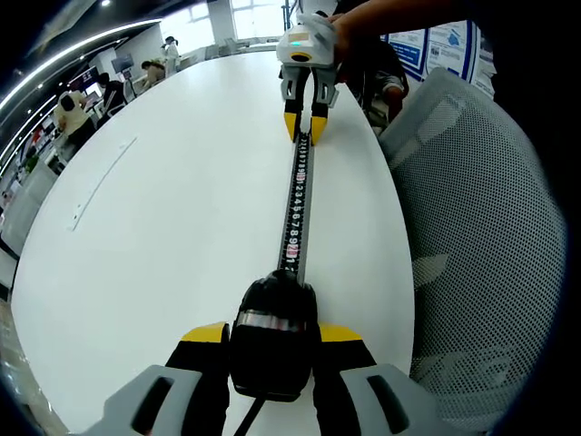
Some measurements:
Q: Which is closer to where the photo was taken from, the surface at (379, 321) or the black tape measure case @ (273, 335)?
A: black tape measure case @ (273, 335)
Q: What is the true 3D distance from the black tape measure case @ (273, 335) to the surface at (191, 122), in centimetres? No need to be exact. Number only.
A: 47
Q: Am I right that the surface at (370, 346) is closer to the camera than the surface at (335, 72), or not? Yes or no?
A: yes
